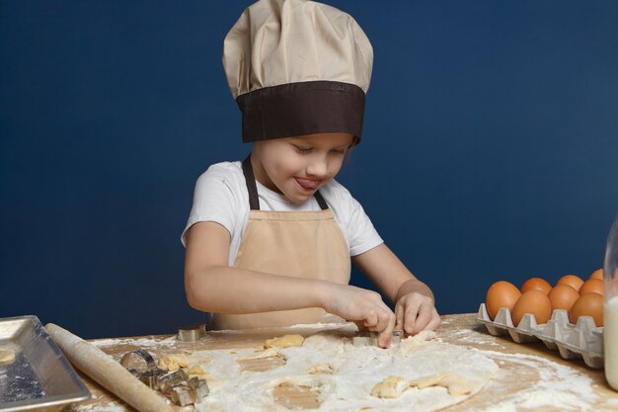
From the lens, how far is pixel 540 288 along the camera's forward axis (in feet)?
4.09

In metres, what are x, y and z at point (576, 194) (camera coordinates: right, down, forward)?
(0.96, -0.04, 2.48)

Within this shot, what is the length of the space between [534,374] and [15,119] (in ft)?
5.82

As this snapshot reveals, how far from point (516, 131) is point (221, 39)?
3.53 ft

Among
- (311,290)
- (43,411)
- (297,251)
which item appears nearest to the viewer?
(43,411)

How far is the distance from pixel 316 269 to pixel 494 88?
4.01 feet

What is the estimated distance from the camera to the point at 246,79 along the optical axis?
1.44 metres

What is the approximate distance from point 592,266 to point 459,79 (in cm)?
83

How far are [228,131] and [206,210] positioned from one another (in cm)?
87

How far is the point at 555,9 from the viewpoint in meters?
2.45

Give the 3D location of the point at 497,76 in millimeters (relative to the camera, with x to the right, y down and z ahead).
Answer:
(662, -455, 2432)

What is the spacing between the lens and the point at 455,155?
95.3 inches

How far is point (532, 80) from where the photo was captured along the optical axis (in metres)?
2.45

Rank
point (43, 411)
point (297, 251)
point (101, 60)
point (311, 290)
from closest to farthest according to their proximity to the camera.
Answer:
point (43, 411), point (311, 290), point (297, 251), point (101, 60)

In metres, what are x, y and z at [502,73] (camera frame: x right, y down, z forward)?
(0.68, -0.47, 2.44)

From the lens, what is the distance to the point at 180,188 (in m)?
2.24

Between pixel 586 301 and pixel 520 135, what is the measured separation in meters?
1.50

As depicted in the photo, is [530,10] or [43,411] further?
[530,10]

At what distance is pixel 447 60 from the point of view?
240cm

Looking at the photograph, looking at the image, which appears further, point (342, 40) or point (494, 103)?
point (494, 103)

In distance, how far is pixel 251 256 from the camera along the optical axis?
1496 millimetres

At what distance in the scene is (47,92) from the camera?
215 cm

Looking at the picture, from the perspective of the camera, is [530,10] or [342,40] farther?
[530,10]
